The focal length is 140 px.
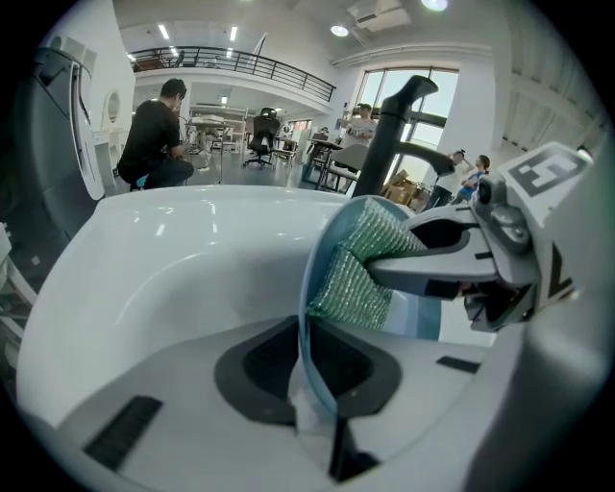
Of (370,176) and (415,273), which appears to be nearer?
(415,273)

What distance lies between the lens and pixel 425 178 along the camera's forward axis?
2.619 meters

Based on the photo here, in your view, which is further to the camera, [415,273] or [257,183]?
[257,183]

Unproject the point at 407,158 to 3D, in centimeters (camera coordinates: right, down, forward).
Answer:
(281.6, -239.5, 311.3)

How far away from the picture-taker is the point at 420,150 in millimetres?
129

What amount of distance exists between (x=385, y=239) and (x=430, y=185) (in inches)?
155.17

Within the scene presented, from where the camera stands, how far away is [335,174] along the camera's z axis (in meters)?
1.619

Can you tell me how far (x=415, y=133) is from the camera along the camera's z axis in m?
2.739

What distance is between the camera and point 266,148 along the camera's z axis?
7.874ft

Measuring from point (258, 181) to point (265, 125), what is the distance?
1.225m

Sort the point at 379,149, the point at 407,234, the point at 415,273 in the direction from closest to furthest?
the point at 415,273, the point at 407,234, the point at 379,149

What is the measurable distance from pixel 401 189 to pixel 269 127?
2.942 metres

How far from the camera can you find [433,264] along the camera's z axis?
0.262ft

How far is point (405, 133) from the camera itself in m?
2.932

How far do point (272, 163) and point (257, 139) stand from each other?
66.1 centimetres

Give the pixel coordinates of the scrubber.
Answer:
[357,273]

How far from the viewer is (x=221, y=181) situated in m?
1.604

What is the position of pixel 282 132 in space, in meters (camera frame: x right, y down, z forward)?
(-0.581, -2.984, 3.213)
